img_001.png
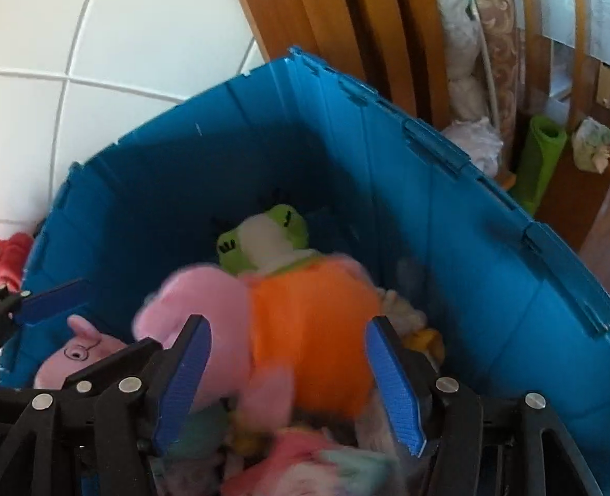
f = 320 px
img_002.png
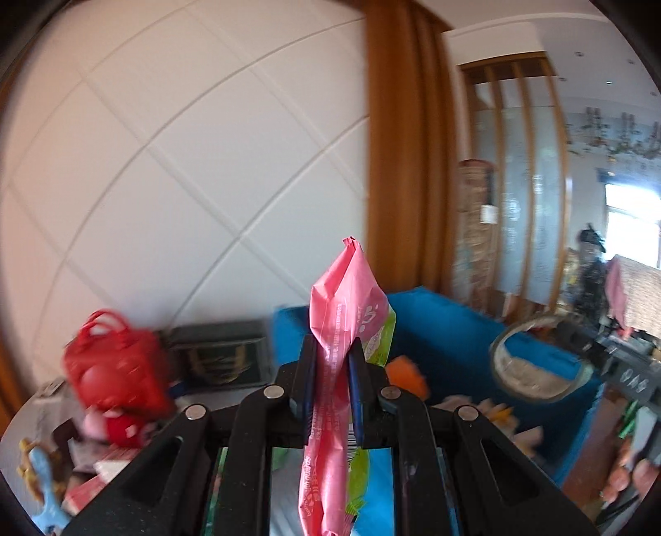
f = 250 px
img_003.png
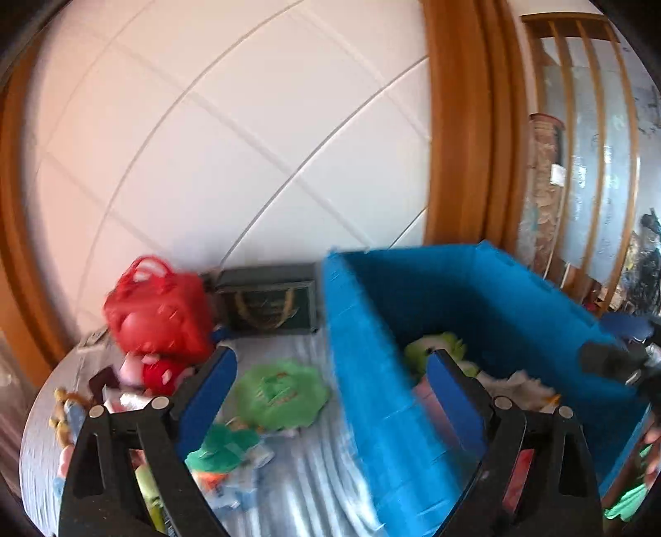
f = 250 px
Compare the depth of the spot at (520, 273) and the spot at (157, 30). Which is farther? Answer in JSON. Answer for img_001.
{"estimate": "spot at (157, 30)"}
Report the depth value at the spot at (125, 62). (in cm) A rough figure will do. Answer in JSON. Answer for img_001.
{"estimate_cm": 55}
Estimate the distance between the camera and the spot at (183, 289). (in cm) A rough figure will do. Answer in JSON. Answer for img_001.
{"estimate_cm": 24}
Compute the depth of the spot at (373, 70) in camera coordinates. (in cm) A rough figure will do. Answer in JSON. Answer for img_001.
{"estimate_cm": 71}
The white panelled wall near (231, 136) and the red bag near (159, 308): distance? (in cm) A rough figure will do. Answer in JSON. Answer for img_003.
{"estimate_cm": 48}
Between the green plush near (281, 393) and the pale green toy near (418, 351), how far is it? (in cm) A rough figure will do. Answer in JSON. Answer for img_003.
{"estimate_cm": 30}
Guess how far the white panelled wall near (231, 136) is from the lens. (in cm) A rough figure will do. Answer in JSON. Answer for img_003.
{"estimate_cm": 58}
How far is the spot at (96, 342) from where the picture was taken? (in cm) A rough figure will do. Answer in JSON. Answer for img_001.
{"estimate_cm": 23}
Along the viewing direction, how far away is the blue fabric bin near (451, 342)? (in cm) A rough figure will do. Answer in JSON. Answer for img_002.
{"estimate_cm": 55}
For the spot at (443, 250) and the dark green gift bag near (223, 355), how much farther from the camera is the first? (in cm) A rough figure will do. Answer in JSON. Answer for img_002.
{"estimate_cm": 41}
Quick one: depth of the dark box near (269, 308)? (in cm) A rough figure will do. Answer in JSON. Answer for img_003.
{"estimate_cm": 67}
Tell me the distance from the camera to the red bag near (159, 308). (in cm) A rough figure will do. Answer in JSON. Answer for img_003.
{"estimate_cm": 48}
